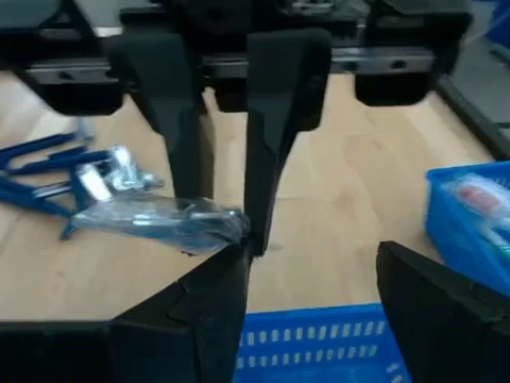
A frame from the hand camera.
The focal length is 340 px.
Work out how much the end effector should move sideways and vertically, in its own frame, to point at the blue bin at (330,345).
Shift 22mm to the right and 103mm down.
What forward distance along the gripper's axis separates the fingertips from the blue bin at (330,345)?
Close to 67mm.
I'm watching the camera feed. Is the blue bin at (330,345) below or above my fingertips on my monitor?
The blue bin at (330,345) appears below the fingertips in the picture.
